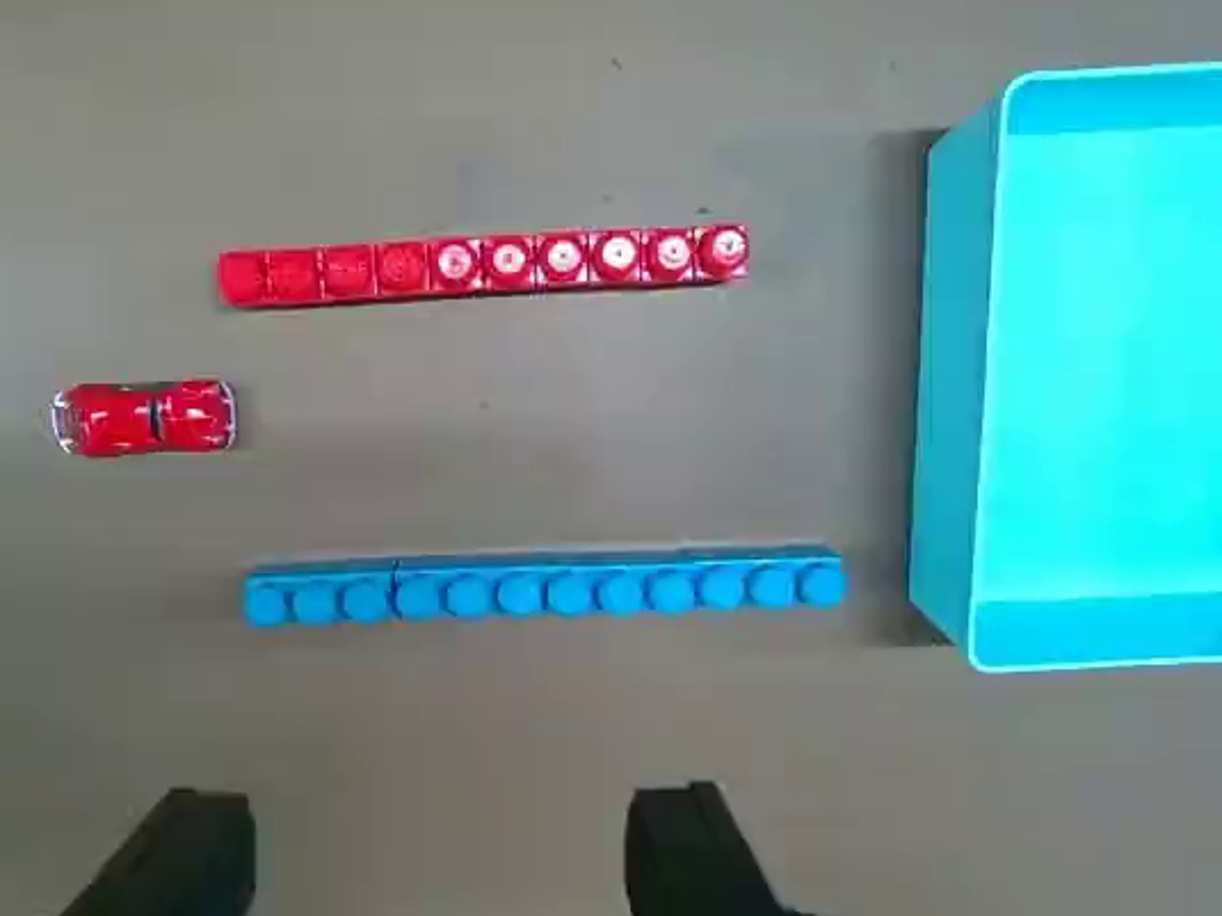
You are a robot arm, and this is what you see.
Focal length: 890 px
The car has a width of 4.1 cm.
